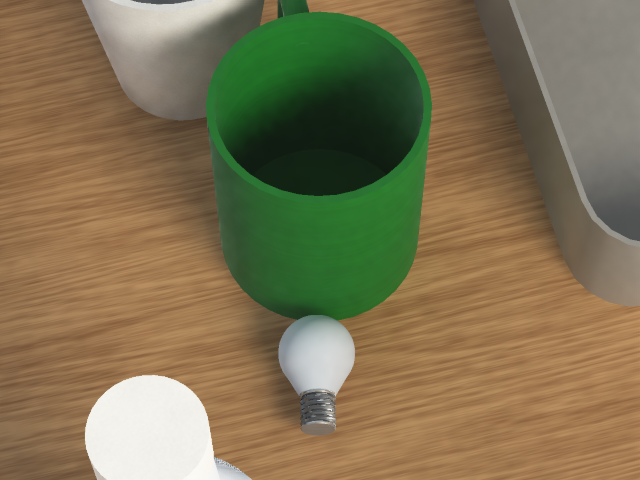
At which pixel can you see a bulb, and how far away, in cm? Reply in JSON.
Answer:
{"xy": [317, 368], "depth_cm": 63.3}

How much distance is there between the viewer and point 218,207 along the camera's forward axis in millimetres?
647

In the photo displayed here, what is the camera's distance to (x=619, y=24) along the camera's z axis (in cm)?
73.4

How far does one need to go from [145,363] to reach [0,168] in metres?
0.11

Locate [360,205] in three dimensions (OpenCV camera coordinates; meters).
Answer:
(0.014, -0.012, 0.591)

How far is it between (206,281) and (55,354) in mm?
67

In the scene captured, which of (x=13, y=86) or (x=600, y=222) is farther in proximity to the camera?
(x=13, y=86)

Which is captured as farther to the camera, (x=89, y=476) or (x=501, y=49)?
(x=501, y=49)

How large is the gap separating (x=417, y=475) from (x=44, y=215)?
0.622ft

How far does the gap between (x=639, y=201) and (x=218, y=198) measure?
0.592 ft

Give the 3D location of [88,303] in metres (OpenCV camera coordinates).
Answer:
(-0.094, 0.026, 0.675)

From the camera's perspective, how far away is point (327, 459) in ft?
2.11

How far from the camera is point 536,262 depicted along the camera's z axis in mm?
683

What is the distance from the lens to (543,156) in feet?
2.23

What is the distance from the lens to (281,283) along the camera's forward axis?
64.6cm

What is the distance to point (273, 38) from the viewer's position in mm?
624

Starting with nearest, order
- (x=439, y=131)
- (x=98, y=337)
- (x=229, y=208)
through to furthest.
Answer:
(x=229, y=208), (x=98, y=337), (x=439, y=131)

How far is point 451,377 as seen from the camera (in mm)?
659
